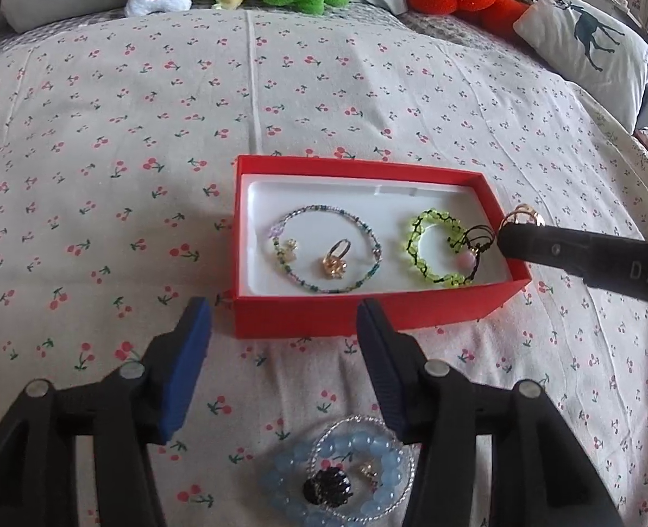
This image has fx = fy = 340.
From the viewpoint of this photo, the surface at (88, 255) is 0.18 meters away.
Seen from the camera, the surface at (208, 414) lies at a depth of 0.15 meters.
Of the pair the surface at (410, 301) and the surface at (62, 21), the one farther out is the surface at (62, 21).
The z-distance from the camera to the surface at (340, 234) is 0.20 meters.
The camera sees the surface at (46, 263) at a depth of 0.17 meters.
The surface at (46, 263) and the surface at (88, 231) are 0.04 meters apart.
